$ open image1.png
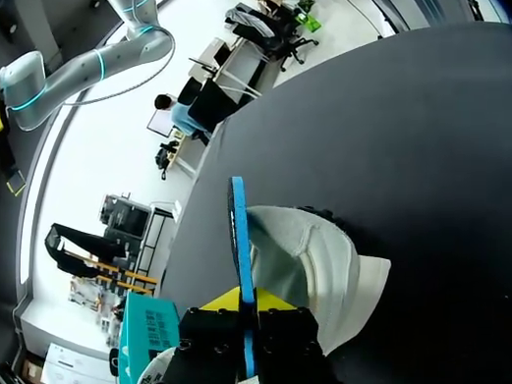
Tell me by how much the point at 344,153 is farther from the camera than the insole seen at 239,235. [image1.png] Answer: The point at 344,153 is farther by 13.0 centimeters.
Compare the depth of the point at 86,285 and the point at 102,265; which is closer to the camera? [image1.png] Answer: It's the point at 102,265.
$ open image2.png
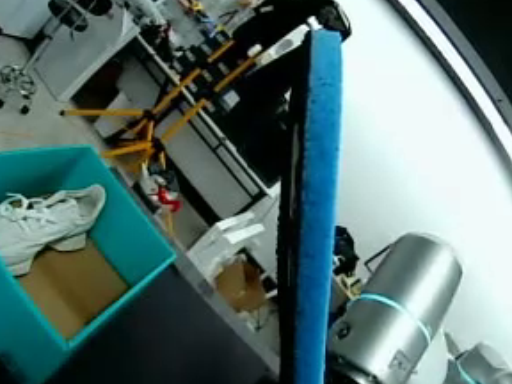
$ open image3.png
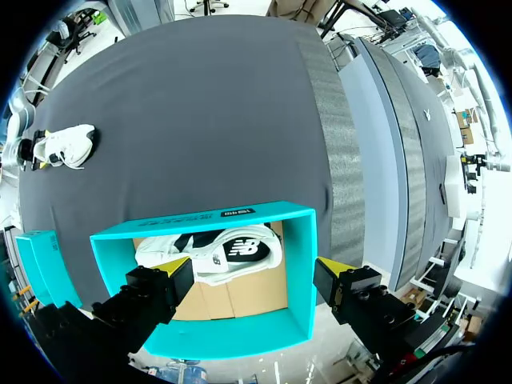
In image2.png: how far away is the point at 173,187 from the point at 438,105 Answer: Just about 221.8 centimeters.
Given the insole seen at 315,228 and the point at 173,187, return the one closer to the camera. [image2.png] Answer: That's the insole seen at 315,228.
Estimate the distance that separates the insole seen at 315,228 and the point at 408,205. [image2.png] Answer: 318.7 centimeters
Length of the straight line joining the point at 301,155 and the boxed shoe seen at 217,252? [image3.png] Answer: It comes to 27.5 centimeters.
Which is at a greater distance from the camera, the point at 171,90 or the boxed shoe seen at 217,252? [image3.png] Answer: The point at 171,90 sits farther back.
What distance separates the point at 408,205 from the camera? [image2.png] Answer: It's roughly 299.7 centimeters from the lens.
